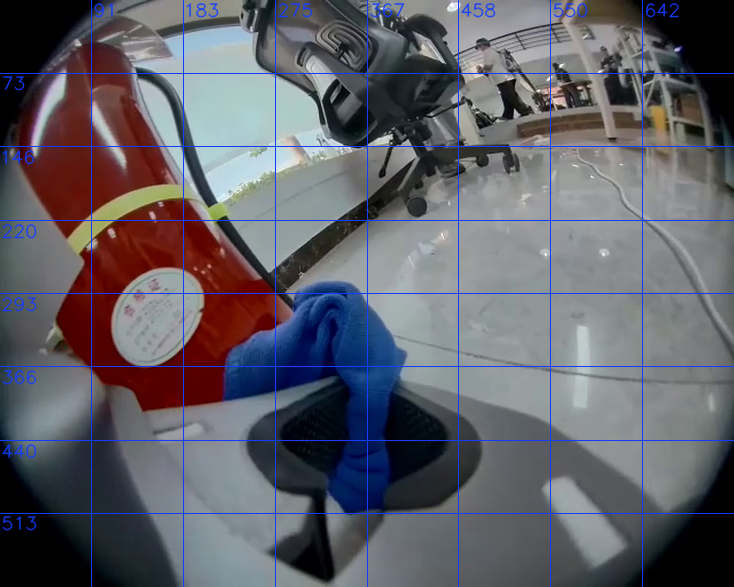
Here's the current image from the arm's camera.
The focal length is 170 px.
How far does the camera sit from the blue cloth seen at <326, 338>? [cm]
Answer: 10.0
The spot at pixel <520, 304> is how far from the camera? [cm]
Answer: 13.2
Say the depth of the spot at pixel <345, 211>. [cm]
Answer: 81.2
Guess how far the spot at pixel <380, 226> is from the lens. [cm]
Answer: 63.2
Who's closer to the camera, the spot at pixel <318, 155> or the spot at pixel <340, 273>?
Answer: spot at pixel <340, 273>
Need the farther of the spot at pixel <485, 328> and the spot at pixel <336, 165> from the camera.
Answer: spot at pixel <336, 165>
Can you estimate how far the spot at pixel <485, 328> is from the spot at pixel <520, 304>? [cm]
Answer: 4.2
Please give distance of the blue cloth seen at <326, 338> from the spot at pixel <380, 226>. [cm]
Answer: 60.7
